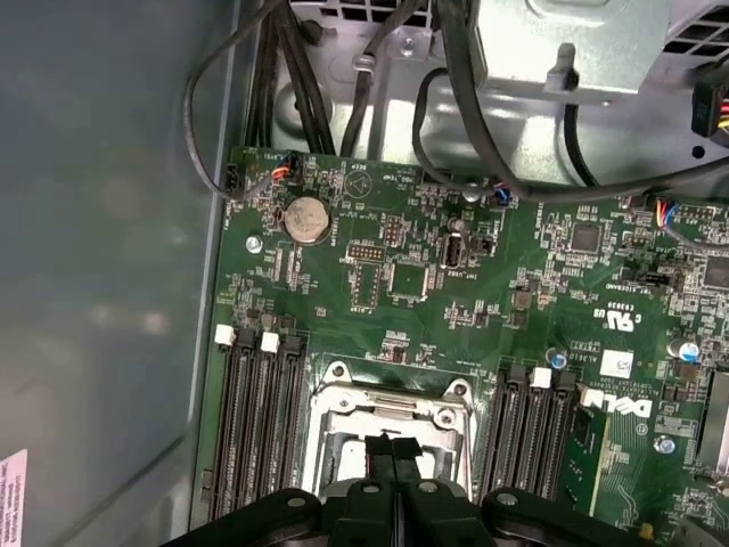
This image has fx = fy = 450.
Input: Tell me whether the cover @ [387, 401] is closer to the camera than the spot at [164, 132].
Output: no
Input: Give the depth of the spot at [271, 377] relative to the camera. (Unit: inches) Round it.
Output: 8 inches
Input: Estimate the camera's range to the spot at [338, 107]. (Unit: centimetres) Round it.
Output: 22 centimetres
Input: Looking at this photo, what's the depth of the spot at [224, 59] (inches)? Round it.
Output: 7 inches
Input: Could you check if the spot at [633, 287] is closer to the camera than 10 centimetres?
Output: no
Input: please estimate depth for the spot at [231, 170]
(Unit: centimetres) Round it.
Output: 20 centimetres
